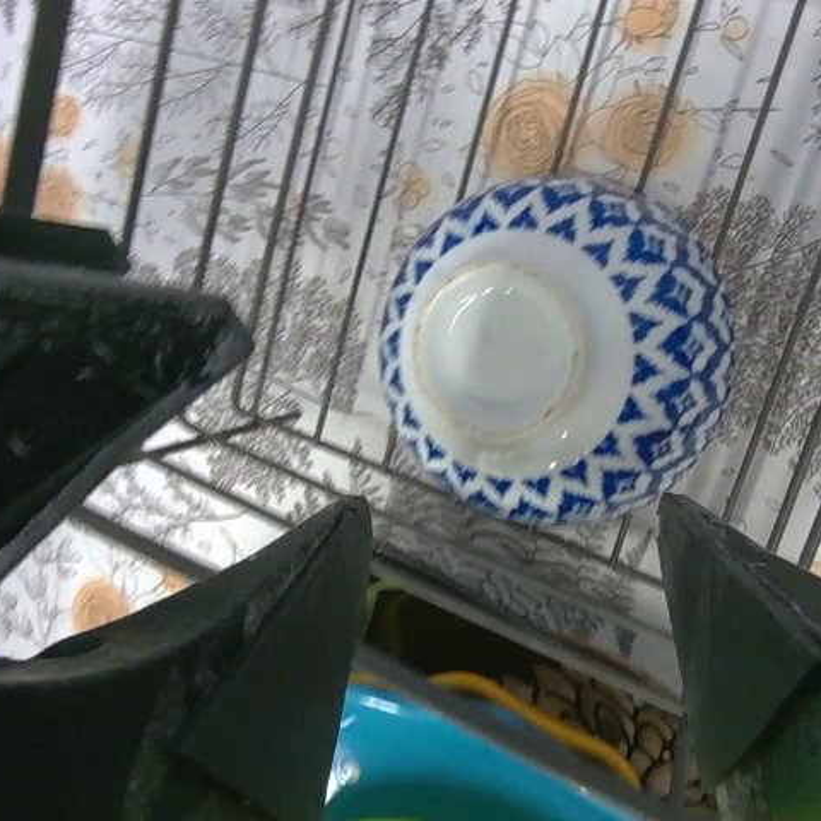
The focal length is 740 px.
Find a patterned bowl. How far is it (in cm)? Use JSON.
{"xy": [556, 329], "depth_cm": 19.0}
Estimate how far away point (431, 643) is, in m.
0.263
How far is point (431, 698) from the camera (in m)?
0.180
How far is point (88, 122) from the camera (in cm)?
33.9
